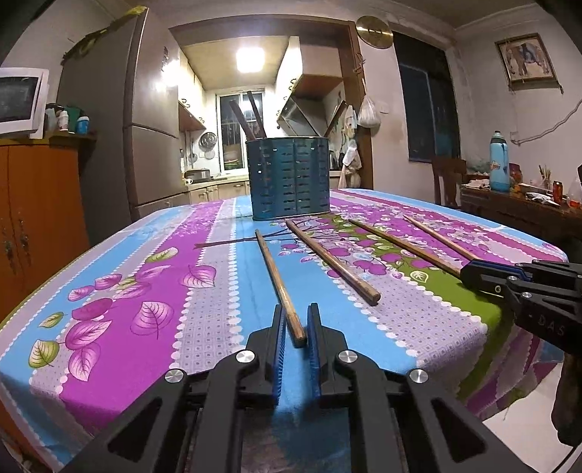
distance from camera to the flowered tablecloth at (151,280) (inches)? Approx. 7.6 inches.
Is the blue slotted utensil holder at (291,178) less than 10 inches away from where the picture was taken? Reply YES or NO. NO.
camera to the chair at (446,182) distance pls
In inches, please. Approx. 67.3 inches.
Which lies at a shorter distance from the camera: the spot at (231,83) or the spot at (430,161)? The spot at (430,161).
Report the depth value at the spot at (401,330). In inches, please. Approx. 4.4 inches.
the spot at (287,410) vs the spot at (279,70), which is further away The spot at (279,70).
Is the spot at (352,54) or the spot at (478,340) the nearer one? The spot at (478,340).
